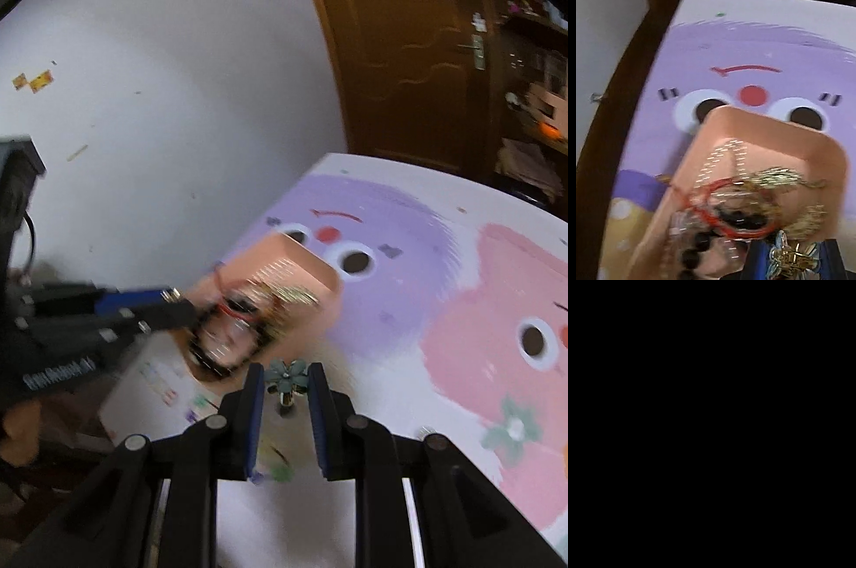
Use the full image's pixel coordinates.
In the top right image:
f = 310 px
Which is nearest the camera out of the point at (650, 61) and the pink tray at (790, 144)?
pink tray at (790, 144)
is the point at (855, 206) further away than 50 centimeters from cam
no
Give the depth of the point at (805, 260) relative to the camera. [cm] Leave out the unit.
11.9
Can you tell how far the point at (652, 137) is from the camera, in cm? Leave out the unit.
31.7
